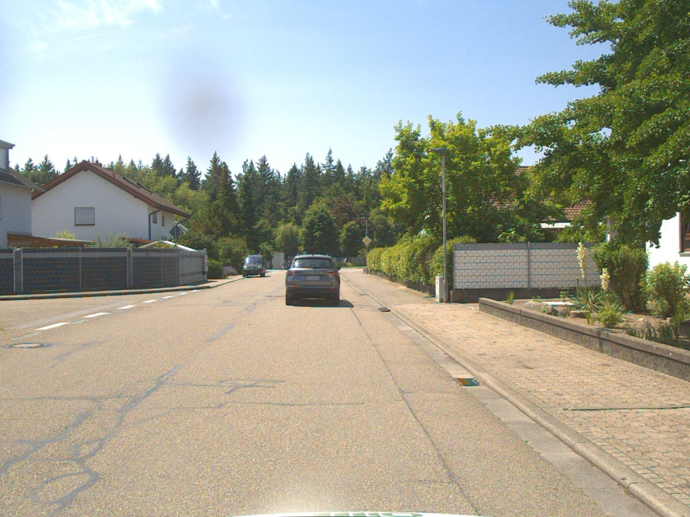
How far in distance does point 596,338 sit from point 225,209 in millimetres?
70070

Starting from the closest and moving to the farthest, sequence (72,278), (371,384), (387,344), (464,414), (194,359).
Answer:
(464,414) → (371,384) → (194,359) → (387,344) → (72,278)

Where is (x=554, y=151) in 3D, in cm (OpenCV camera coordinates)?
(344, -168, 1151)

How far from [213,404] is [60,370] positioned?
3.34 metres

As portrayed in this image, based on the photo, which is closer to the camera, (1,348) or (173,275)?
(1,348)

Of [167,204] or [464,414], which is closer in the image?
[464,414]

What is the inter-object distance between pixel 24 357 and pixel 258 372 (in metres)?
4.18

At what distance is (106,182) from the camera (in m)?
51.4

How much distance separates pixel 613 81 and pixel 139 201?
44079mm

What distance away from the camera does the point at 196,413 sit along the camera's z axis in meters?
6.70

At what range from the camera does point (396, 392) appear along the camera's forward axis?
7845mm

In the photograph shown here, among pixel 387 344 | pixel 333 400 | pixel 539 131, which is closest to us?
pixel 333 400

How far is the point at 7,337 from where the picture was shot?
13618mm

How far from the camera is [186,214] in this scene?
63106 millimetres

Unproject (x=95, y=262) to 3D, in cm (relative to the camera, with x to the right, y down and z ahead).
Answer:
(-1168, 17, 3232)

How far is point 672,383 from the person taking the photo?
26.5 feet

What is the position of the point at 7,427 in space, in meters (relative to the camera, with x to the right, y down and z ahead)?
(-3.09, 1.48, 6.34)

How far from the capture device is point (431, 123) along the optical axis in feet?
94.3

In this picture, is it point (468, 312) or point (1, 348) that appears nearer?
point (1, 348)

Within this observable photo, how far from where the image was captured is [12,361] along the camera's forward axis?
1040 cm

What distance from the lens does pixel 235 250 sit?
65248 millimetres

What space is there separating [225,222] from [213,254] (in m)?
25.3

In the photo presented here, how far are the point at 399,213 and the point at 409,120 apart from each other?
3.65 meters
